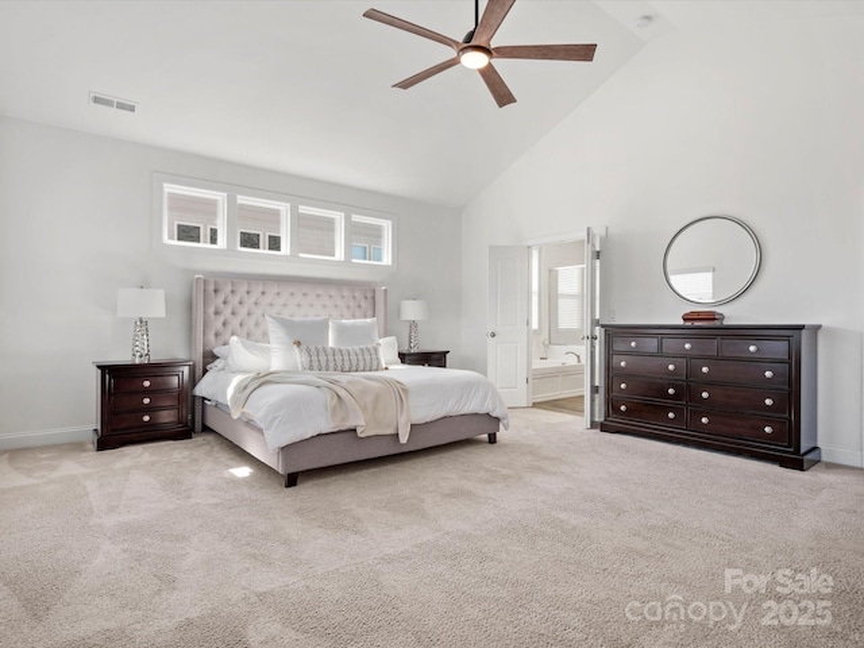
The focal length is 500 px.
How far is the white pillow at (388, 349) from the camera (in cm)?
550.4
